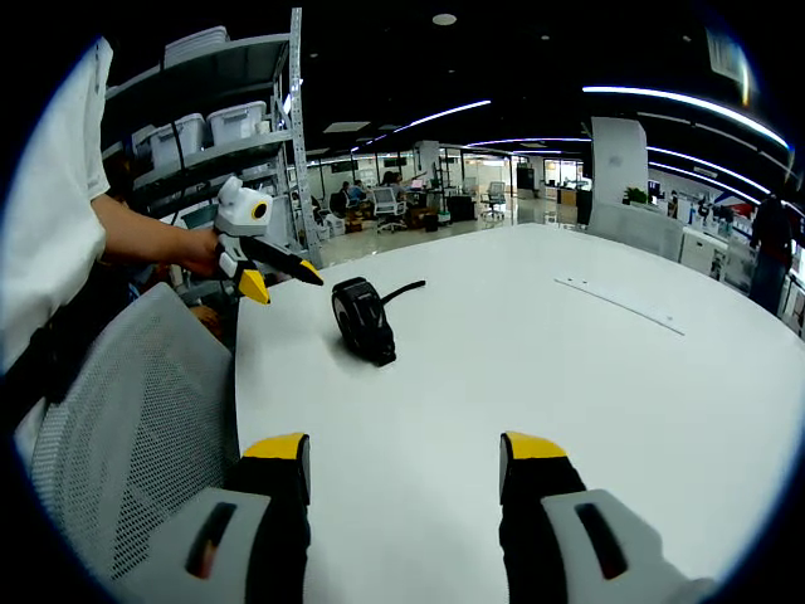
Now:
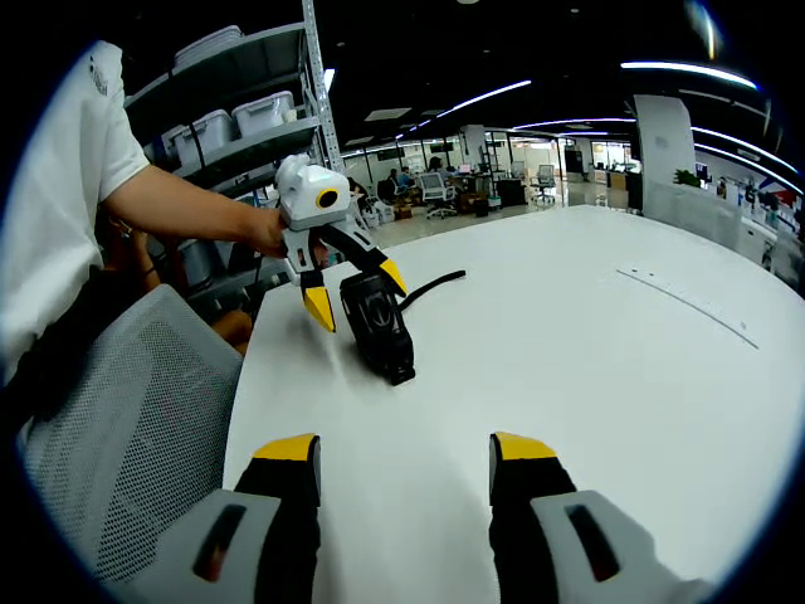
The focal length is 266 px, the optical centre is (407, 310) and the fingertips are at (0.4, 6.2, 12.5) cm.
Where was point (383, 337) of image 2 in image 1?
[370, 329]
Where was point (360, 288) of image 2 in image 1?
[353, 290]
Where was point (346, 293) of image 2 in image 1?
[340, 295]
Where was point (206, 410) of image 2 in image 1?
[205, 404]
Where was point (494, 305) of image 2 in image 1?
[453, 308]
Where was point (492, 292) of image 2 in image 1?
[453, 300]
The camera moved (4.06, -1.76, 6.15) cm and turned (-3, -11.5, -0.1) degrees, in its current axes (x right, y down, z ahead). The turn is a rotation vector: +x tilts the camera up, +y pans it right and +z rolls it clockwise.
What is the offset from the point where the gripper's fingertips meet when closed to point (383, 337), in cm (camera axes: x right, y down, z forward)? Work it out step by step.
Same point in image 1: (370, 329)
Lens distortion: small
With the camera's turn undone = (370, 329) rotated by (3, 11.5, 0.1) degrees = (424, 315)
Disparity in x = 424 - 383 = 41 px
Pixels from centre = 424 - 407 = 17 px
Depth = (focal length * move right - pixels from centre * move ahead) / disparity = (266 * 4.06 - 17 * 6.15) / 41 = (1079.96 - 104.55) / 41 = 975.41 / 41 = 23.8 cm
Right of the camera = (x - centre x) * depth / focal length = (383 - 407) * 23.8 / 266 = -2.1 cm
Down from the camera = (y - centre y) * depth / focal length = (337 - 310) * 23.8 / 266 = 2.4 cm
Offset = (right, down, depth) - fingertips = (-2.1, 2.4, 23.8) - (0.4, 6.2, 12.5) = (-2.5, -3.8, 11.3) cm
Between the fingers? no
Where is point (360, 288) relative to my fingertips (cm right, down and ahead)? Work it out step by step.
Same point in image 1: (353, 290)
Lens distortion: small
With the camera's turn undone = (353, 290) rotated by (3, 11.5, 0.1) degrees = (407, 276)
Disparity in x = 407 - 360 = 47 px
Pixels from centre = 407 - 407 = 0 px
Depth = (focal length * move right - pixels from centre * move ahead) / disparity = (266 * 4.06 - 0 * 6.15) / 47 = (1079.96 - 0) / 47 = 1079.96 / 47 = 23.0 cm
Right of the camera = (x - centre x) * depth / focal length = (360 - 407) * 23.0 / 266 = -4.1 cm
Down from the camera = (y - centre y) * depth / focal length = (288 - 310) * 23.0 / 266 = -1.9 cm
Offset = (right, down, depth) - fingertips = (-4.1, -1.9, 23.0) - (0.4, 6.2, 12.5) = (-4.5, -8.1, 10.5) cm
Between the fingers? no
